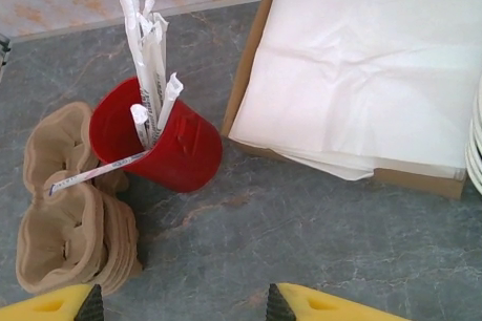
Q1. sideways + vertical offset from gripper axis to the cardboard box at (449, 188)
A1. Right: 20.7 cm, down: 9.4 cm

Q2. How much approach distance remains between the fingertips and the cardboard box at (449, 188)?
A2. 20.2 cm

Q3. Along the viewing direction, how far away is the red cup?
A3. 40.8 cm

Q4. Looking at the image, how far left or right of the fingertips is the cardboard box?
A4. Right: 20.7 cm

